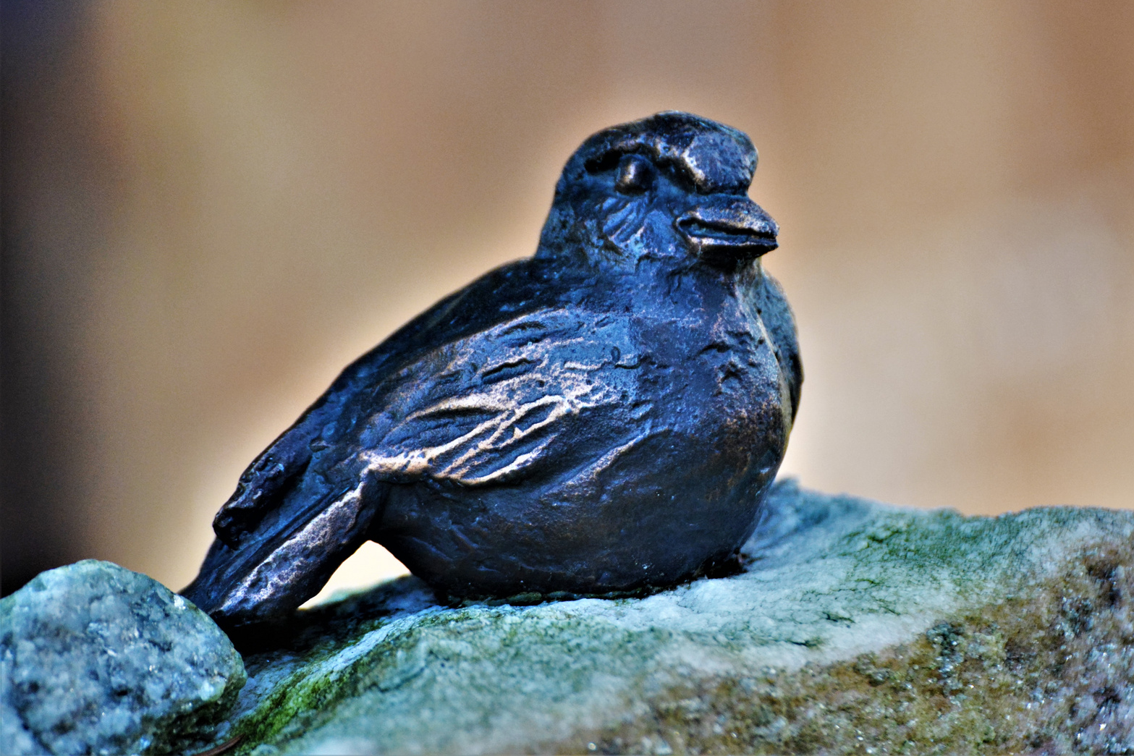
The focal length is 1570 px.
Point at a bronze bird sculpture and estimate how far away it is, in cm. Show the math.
Pixel: (547, 404)
Endpoints: (218, 618), (776, 232)
Size in the image = sqrt((776 - 218)**2 + (618 - 232)**2) = 678 px
Actual size ~ 11.0 cm
Depth = focal length * actual size / size in the image = 1570 * 11.0 / 678 = 25.5 cm
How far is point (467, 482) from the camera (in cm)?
24.8
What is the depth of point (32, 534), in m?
0.330
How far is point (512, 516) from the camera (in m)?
0.251
